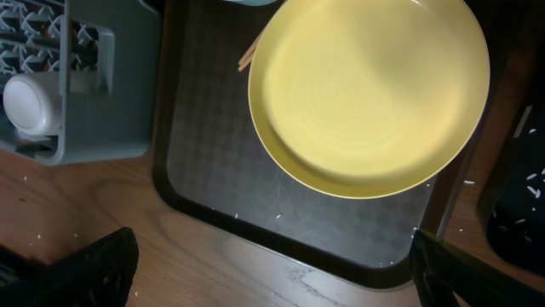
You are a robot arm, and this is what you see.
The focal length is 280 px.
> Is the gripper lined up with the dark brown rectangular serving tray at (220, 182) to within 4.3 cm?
no
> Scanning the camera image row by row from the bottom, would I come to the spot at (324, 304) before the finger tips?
yes
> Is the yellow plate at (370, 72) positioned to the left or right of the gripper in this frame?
right
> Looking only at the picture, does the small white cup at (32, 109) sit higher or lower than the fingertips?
higher
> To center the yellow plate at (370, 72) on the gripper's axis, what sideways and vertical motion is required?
8.5 cm to the right, 3.5 cm up
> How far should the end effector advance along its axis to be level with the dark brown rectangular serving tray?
roughly 19.1 cm
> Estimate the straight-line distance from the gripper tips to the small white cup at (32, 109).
roughly 27.2 cm
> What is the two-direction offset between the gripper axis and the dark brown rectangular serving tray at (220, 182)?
5.6 cm to the left, 8.5 cm down
